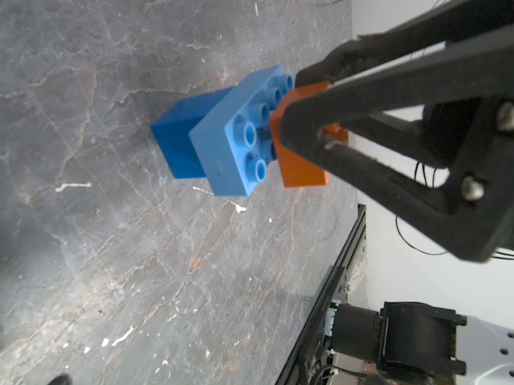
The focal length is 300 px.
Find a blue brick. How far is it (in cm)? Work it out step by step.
Location: (230, 137)
Endpoints: (218, 102), (275, 156)
Span in the image = sqrt((275 - 218)**2 + (156 - 102)**2) = 79 px
Physical span ~ 3.4 cm
Depth = focal length * physical span / span in the image = 300 * 3.4 / 79 = 12.9 cm
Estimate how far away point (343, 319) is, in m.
0.396
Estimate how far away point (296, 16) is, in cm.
30.4
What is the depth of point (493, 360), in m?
0.294
